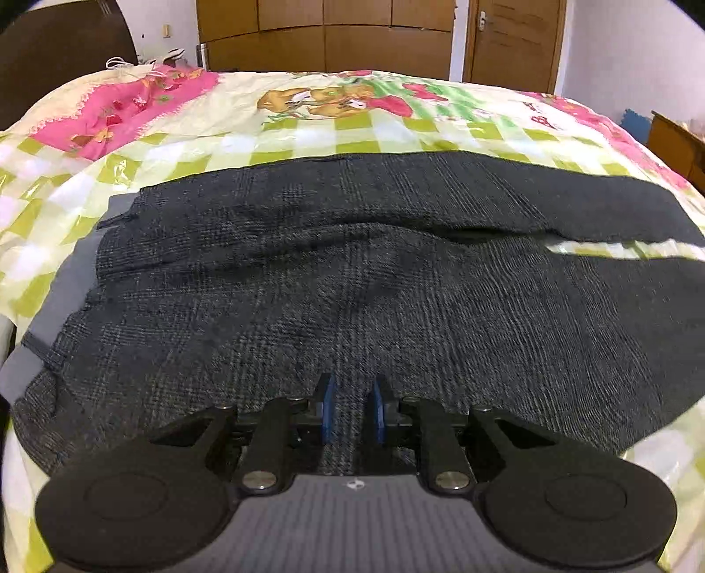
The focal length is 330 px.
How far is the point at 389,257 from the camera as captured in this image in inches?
7.58

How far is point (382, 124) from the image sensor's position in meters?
0.43

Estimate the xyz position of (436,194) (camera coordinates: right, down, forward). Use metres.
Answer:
(0.070, -0.096, 0.262)

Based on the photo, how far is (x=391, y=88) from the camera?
0.65 metres

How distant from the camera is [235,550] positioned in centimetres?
4.0

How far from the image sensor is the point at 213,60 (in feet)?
4.99

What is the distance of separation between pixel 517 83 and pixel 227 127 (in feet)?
9.03

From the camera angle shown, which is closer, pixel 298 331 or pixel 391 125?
pixel 298 331

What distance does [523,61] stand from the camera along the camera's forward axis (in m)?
1.89

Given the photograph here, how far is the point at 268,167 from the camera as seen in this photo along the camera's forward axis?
310 millimetres

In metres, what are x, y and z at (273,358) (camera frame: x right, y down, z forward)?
(-0.039, 0.025, 0.154)

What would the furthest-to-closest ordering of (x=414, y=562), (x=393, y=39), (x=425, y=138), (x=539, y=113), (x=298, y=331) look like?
(x=393, y=39), (x=539, y=113), (x=425, y=138), (x=298, y=331), (x=414, y=562)

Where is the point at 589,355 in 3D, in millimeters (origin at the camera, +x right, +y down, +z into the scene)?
(141, 29, 159)

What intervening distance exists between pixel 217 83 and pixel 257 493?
1.08m

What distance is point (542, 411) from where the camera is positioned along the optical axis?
5.39 inches

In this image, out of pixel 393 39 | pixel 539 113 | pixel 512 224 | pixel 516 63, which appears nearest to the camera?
pixel 512 224

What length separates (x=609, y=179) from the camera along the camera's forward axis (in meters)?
0.35

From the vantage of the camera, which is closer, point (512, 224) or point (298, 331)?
point (298, 331)

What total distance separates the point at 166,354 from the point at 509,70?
9.964ft

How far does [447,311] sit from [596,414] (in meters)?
0.10

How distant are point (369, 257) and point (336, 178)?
0.419 feet

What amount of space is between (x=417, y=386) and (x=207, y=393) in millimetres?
98

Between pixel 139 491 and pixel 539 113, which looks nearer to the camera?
pixel 139 491
